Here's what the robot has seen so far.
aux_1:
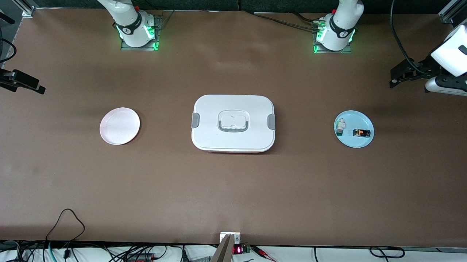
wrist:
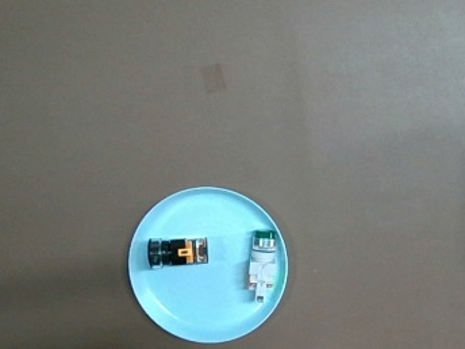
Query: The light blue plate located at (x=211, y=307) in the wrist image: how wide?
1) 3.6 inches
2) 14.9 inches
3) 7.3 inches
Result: 3
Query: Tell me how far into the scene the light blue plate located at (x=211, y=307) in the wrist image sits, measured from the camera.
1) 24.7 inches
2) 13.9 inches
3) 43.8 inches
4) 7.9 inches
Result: 1
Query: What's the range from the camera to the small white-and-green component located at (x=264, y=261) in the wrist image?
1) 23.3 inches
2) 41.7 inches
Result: 1
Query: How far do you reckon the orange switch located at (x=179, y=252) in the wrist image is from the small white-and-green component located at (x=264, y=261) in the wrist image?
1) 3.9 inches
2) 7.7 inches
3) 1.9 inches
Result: 1
